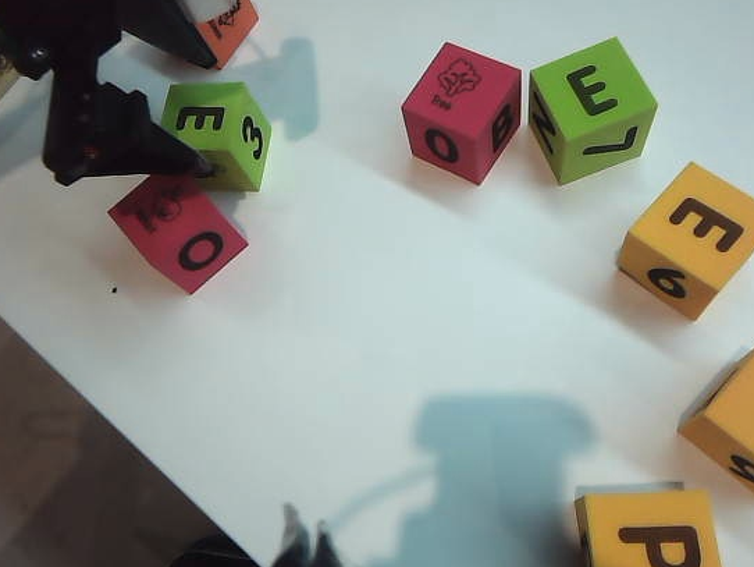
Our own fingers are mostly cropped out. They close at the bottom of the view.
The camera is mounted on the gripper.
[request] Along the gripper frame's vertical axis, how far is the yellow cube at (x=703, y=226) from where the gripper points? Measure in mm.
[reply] down: 48mm
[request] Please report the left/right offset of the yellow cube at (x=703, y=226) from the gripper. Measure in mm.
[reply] right: 166mm
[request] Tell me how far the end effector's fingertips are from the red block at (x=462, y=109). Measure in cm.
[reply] about 30.5cm
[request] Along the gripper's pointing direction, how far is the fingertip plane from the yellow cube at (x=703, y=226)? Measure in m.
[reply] about 0.222m
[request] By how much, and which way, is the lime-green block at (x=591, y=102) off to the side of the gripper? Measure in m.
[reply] right: 0.123m
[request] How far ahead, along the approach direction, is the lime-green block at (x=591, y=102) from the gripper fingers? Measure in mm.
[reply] about 289mm
